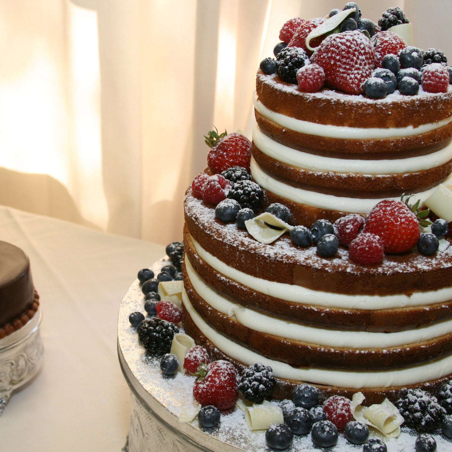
From the camera's point of view, is the fresh strawberry at (345, 60) more than 50 inches away?
No.

What depth does the camera see point (305, 310) at (inches)? Roughly is fine.
It's about 28 inches away.

What depth does the camera see point (209, 254) at (inches)? Roughly is fine.
29 inches.

Tell me if point (429, 257) is beyond 10 inches from the camera.
Yes.

What is the distance between the camera and point (388, 337) (inches)? Roughly is fine.
Point (388, 337) sits about 28 inches away.

